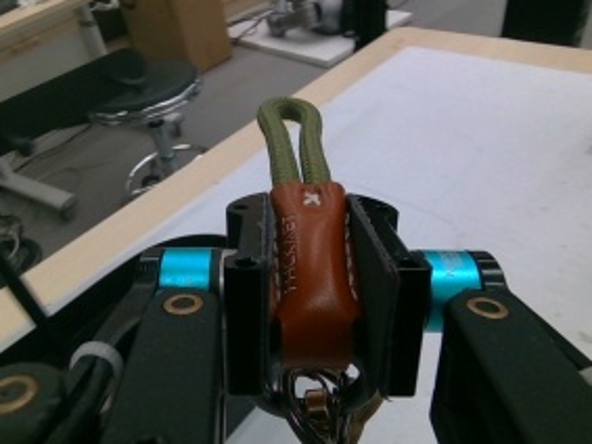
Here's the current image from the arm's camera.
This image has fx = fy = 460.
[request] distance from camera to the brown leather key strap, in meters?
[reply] 0.092
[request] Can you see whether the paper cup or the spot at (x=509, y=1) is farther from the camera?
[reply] No paper cup in view
